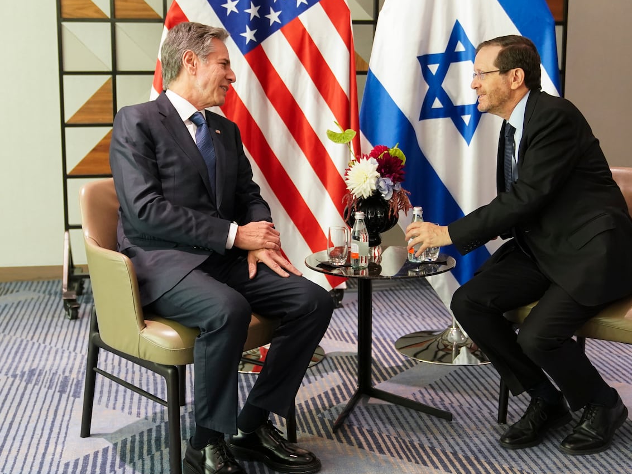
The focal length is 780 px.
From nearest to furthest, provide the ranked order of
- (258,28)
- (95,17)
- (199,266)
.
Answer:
(199,266) → (258,28) → (95,17)

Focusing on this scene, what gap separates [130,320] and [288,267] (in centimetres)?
59

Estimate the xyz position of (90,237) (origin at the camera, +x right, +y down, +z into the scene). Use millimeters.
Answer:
(-786, -1, 2764)

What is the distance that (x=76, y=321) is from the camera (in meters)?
4.52

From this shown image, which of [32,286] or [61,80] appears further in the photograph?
[32,286]

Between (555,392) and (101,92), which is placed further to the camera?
(101,92)

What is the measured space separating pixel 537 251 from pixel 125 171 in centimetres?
153

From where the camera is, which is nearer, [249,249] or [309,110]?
[249,249]

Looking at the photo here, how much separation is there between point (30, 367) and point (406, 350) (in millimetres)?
1806

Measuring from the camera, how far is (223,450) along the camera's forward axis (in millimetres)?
2600

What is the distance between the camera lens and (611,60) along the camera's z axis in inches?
223

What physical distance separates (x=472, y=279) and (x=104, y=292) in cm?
136

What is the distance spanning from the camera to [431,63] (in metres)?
3.80

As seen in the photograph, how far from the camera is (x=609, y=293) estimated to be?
272 centimetres

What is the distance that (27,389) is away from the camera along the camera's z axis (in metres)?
3.48

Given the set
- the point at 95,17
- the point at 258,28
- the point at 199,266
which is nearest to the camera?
the point at 199,266

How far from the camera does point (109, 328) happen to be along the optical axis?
270cm

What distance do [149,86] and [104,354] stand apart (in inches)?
73.4

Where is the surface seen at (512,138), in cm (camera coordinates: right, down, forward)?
(78, -39, 304)

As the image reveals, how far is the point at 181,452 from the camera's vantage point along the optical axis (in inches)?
105

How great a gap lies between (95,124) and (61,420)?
7.37 feet

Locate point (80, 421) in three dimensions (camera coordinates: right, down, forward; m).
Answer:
(-0.93, 0.73, 3.14)

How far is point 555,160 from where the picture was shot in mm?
2801
